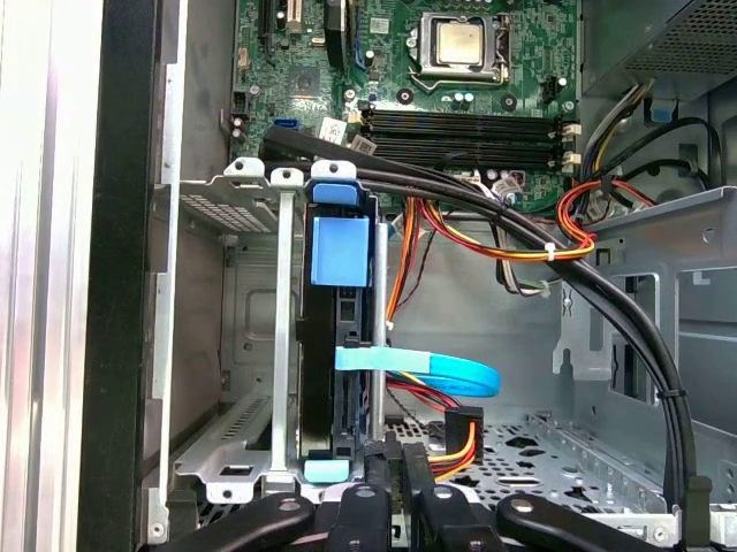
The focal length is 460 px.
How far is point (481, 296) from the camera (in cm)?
33.5
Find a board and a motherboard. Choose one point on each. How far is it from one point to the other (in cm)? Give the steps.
Board: pixel (544, 40), depth: about 32.8 cm
Motherboard: pixel (449, 85), depth: about 32.2 cm
Difference in the image plane: about 7.9 cm
Depth difference = 32.8 - 32.2 = 0.6 cm
Distance = sqrt(difference in the image plane^2 + depth difference^2) = sqrt(7.9^2 + 0.6^2) = 7.9 cm
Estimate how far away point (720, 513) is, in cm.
17.4
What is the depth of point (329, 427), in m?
0.176
